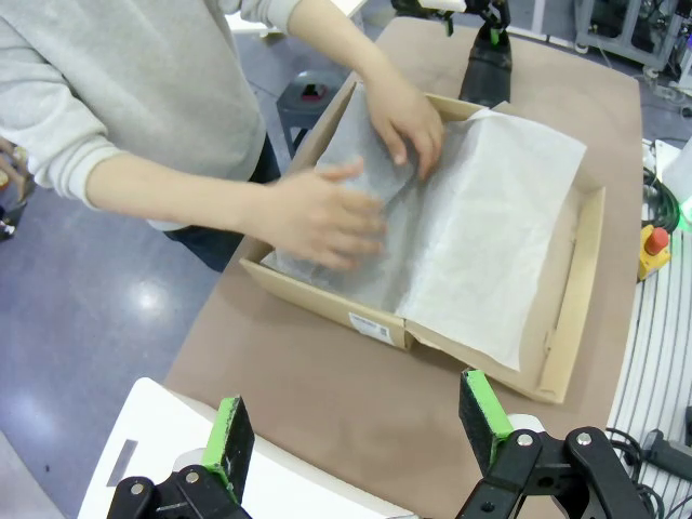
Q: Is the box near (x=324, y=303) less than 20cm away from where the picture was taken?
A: nope
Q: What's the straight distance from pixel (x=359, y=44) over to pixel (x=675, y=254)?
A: 70.0cm
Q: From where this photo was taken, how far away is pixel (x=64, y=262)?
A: 201.0cm
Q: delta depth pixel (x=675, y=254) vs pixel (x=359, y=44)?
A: 10.8cm
